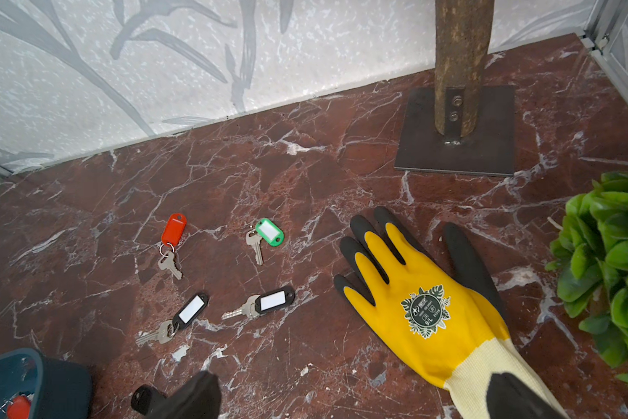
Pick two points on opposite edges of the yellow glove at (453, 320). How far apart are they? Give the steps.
Real span: about 10.6 cm
Edge pixels: (406, 363), (493, 285)
Span in pixels = sqrt((493 - 406)^2 + (363 - 285)^2) = 117 px
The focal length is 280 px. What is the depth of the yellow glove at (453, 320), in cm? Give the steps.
Depth = focal length * real span / span in pixels = 280 * 10.6 / 117 = 25.4 cm
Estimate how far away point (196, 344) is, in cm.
33.3
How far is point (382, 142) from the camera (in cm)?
40.8
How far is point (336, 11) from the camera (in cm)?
42.1
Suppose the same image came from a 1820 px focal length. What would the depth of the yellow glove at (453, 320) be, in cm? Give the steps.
Depth = focal length * real span / span in pixels = 1820 * 10.6 / 117 = 164.9 cm
